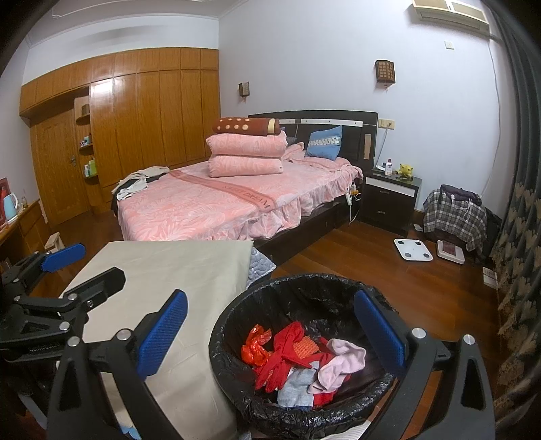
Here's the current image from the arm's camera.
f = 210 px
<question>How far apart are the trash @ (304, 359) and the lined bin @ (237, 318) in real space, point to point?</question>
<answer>0.161 m</answer>
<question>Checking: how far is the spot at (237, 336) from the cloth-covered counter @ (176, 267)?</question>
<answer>0.275 m</answer>
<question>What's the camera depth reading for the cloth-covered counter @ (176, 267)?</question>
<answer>0.528 m</answer>
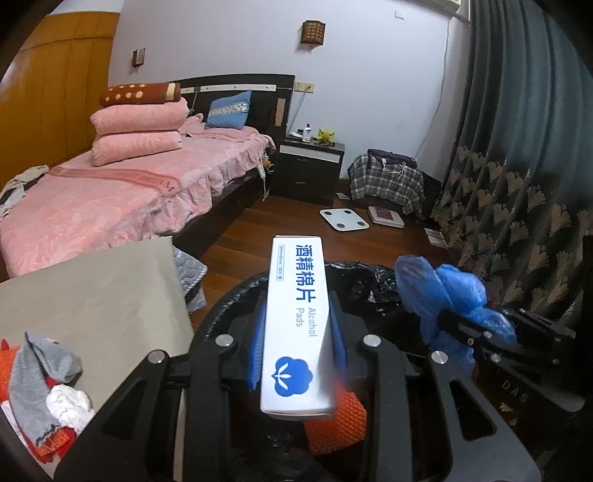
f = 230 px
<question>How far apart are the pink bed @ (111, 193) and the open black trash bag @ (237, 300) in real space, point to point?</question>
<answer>0.760 m</answer>
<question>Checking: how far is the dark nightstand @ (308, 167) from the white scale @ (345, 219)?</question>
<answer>0.477 m</answer>
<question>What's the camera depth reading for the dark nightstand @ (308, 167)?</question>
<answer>1.649 m</answer>
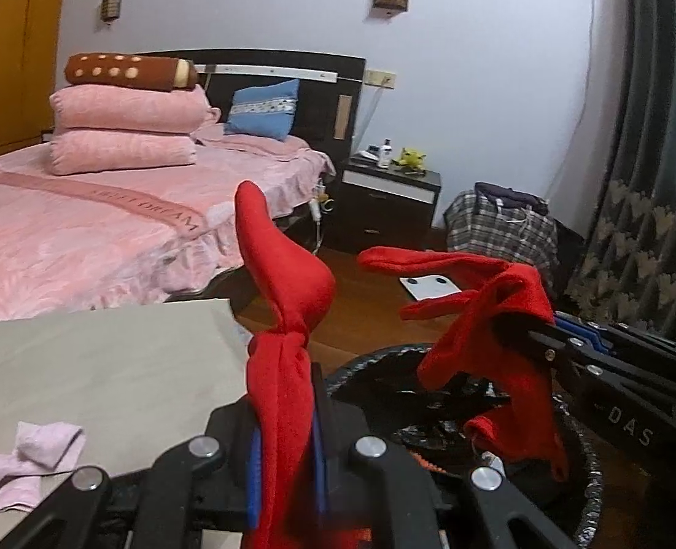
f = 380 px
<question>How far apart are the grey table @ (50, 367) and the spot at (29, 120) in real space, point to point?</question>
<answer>3.458 m</answer>
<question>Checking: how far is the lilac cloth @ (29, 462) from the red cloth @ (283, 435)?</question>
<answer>0.293 m</answer>
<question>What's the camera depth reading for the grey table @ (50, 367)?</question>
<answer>0.327 m</answer>
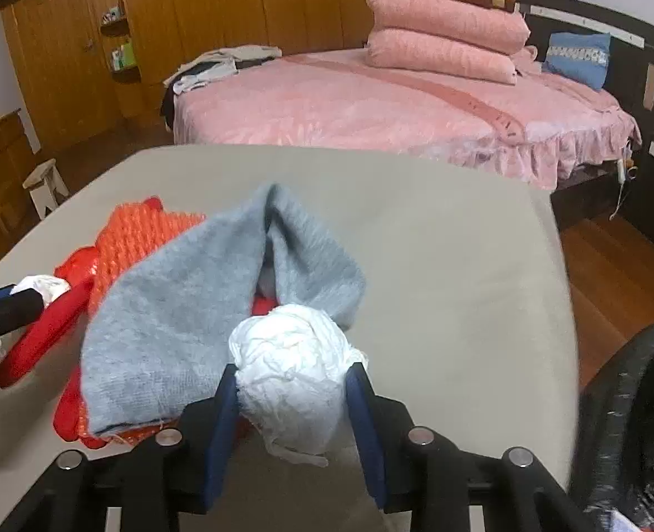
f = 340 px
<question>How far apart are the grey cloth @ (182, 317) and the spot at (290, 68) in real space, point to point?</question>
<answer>1.431 m</answer>
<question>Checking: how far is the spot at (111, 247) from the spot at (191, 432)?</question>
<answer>0.123 m</answer>
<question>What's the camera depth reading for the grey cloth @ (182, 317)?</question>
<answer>0.128 m</answer>
